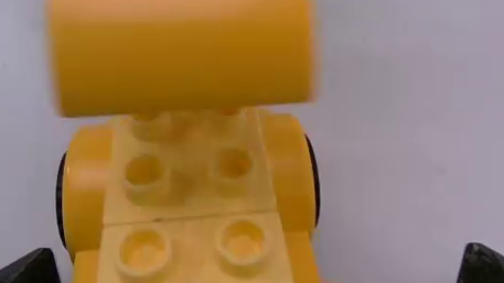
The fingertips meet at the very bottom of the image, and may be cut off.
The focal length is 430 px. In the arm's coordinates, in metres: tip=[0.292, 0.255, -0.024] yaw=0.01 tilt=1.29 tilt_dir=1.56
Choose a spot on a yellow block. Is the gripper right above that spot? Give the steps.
Yellow block: pixel (181, 12)
Spot straight below the gripper: (260, 270)
Error right in the picture: about -0.013 m
Error up in the picture: about -0.002 m
Picture right, in the arm's axes = (cos(yaw), sin(yaw)) = (cos(0.01), sin(0.01)) = (1.000, 0.010)
Picture up, in the arm's axes = (-sin(yaw), cos(yaw)) = (-0.010, 1.000)
Move = error right * picture right + error up * picture up = -0.013 * (1.000, 0.010) + (-0.002) * (-0.010, 1.000) = (-0.013, -0.002) m
Goal = tip + move = (0.292, 0.255) + (-0.013, -0.002) = (0.279, 0.253) m
Length of the move = sqrt((-0.013)^2 + (-0.002)^2) = 0.013 m
Lined up (within 0.02 m)? 0.013 < 0.02, so yes
